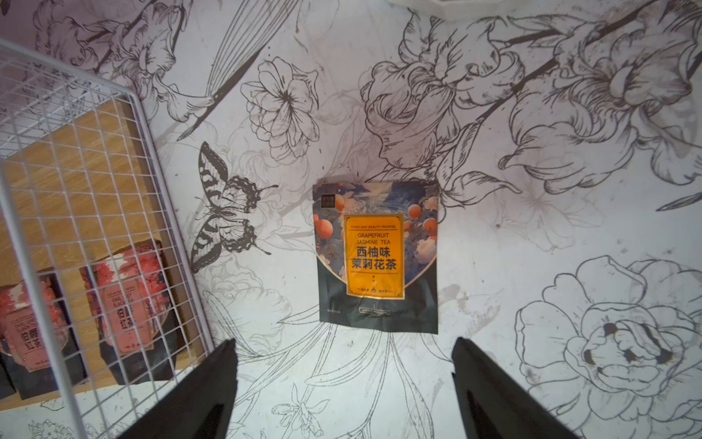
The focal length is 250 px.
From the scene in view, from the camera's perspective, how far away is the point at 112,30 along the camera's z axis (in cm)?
18.9

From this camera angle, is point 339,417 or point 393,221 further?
point 339,417

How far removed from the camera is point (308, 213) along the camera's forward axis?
170 mm

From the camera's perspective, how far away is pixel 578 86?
135 mm

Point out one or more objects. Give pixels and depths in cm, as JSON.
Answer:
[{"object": "table", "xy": [570, 228], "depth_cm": 14.0}]

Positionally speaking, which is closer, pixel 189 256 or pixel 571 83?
pixel 571 83

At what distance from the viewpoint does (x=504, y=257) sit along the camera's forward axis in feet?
0.48

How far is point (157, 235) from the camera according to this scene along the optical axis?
17.8 centimetres

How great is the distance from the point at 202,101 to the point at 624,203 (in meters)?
0.27

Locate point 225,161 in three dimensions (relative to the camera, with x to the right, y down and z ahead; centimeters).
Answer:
(-8.6, -3.6, 17.8)

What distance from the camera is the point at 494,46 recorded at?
14.1cm

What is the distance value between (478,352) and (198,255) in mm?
189

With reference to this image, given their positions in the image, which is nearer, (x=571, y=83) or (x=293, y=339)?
(x=571, y=83)

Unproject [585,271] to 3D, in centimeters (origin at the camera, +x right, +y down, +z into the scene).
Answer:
(13.8, 3.0, 14.0)

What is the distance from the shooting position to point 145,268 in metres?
0.17

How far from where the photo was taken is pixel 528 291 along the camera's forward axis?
0.15m

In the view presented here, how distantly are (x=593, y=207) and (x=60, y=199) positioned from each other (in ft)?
1.21

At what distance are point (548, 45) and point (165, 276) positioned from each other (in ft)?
0.90
